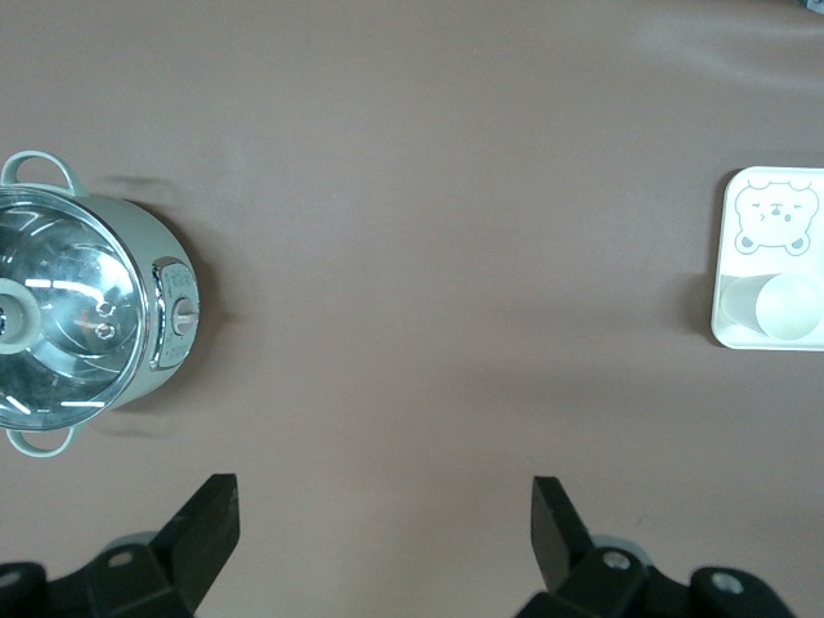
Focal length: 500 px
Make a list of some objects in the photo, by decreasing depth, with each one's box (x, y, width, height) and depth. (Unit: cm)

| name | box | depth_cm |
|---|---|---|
| electric cooking pot | [0, 151, 200, 306] | 55.4 |
| white cup | [720, 273, 104, 68] | 53.3 |
| white tray | [712, 167, 112, 183] | 53.2 |

